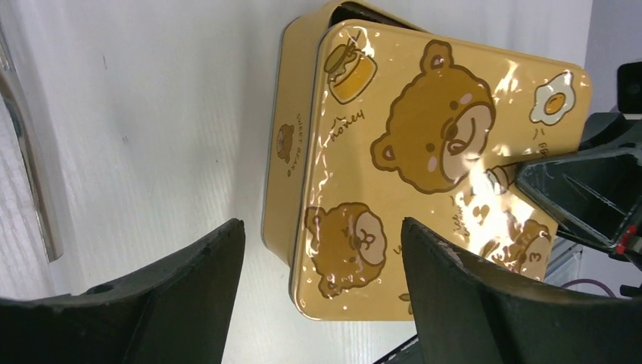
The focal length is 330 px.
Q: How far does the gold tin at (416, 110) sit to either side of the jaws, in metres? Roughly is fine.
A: Right by 0.05 metres.
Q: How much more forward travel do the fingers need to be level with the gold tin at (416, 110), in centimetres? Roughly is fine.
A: 7 centimetres.
